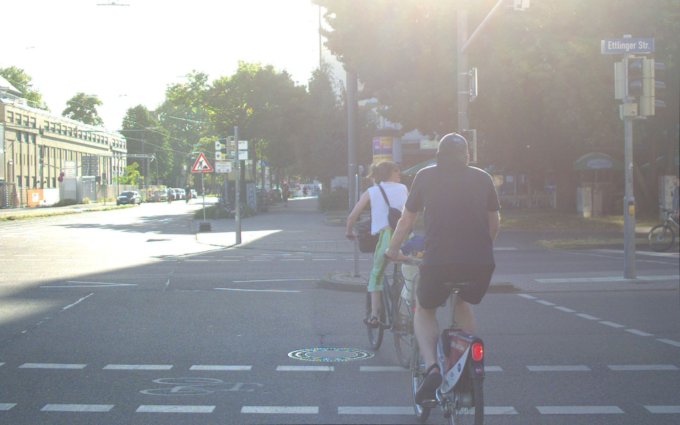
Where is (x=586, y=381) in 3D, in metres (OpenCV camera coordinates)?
(1.96, 1.36, 9.58)

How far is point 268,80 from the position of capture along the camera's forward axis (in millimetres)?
66908

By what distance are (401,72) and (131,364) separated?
106 ft

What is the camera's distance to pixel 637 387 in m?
9.22

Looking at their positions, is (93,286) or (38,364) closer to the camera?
(38,364)

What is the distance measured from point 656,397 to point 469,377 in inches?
112

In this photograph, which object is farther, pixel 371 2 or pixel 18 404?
pixel 371 2

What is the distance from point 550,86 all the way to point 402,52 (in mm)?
5865

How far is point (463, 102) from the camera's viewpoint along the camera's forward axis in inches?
1476

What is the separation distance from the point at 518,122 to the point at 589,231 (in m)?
4.12

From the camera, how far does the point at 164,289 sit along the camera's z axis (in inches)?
676

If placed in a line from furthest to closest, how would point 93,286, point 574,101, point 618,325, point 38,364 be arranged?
point 574,101 → point 93,286 → point 618,325 → point 38,364

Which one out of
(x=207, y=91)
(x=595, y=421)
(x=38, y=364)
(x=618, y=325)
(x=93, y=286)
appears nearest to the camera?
(x=595, y=421)

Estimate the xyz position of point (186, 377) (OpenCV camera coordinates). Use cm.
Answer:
(-122, 136, 980)

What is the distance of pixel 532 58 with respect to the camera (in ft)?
118

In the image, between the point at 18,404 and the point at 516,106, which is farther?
the point at 516,106

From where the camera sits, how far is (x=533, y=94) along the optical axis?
35.8 m

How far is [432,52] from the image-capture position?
124 feet

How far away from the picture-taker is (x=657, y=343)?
11.5 metres

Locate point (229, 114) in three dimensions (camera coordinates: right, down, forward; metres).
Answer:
(-6.46, -5.56, 72.46)

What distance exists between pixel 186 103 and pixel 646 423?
64.1m

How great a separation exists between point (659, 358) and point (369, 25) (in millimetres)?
29602

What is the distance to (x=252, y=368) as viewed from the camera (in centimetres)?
1014
